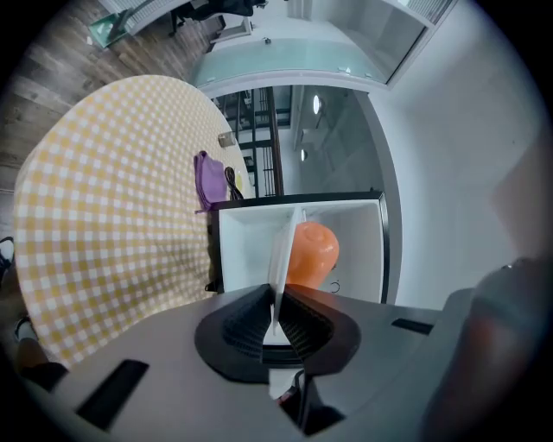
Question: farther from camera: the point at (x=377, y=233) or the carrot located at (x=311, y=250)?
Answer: The point at (x=377, y=233) is further.

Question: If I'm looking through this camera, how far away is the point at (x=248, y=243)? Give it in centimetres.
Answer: 47.9 centimetres or so.

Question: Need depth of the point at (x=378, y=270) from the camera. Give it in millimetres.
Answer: That's 269 millimetres.

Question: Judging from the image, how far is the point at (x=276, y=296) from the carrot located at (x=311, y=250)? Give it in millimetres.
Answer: Close to 43 millimetres.

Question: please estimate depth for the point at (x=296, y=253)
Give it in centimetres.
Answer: The depth is 9.7 centimetres.

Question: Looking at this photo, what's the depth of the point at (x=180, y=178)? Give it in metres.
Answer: Around 0.219 metres.

